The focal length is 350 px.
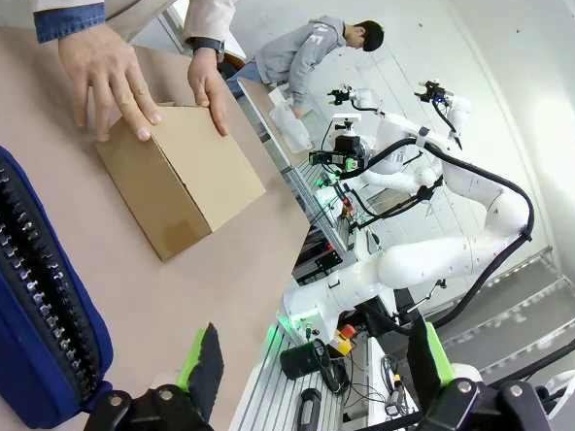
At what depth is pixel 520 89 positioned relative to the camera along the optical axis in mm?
2505

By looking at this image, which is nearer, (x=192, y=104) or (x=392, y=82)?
(x=192, y=104)

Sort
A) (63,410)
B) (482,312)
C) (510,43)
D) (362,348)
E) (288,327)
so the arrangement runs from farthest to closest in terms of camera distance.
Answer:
(482,312) → (510,43) → (362,348) → (288,327) → (63,410)

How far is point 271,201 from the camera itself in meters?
0.887

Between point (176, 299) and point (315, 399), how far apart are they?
561mm

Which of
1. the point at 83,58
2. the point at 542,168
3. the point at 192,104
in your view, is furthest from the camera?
the point at 542,168

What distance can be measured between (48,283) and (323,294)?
2.695ft

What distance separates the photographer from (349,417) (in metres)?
0.958

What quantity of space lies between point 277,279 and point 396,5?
3.190 meters

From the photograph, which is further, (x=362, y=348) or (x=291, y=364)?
(x=362, y=348)

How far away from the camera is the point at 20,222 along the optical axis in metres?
0.173

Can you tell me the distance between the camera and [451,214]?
3447mm

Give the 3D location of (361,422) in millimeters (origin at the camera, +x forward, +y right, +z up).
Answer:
(905, 220, -616)

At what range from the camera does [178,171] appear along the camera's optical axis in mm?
390

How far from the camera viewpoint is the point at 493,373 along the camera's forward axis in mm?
2494

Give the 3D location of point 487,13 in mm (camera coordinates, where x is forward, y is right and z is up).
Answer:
(2258, 1656, 1707)

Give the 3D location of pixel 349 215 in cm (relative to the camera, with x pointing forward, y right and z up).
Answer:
(245.2, 43.4, -0.3)

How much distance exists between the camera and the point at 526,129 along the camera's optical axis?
2794mm

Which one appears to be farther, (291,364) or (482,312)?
(482,312)

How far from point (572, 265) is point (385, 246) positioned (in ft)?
7.107

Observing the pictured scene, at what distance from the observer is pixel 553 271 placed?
3.069 m

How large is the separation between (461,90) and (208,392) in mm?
3623

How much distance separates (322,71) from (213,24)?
2886mm
